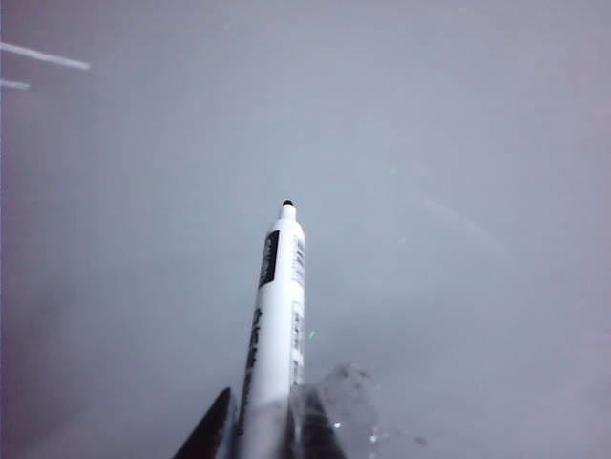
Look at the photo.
<question>How far from the camera would you say the marker pen located at column 277, row 316 is in cm? Tell me briefly.</question>
<answer>That's 11.9 cm.</answer>
<question>Estimate how far from the lens the spot at pixel column 290, row 318 is. Answer in cm. Tell me briefly.</question>
<answer>I'd say 12.0 cm.</answer>
<question>Check whether the distance from the camera to the spot at pixel column 278, row 285 is below 5 cm.</question>
<answer>no</answer>
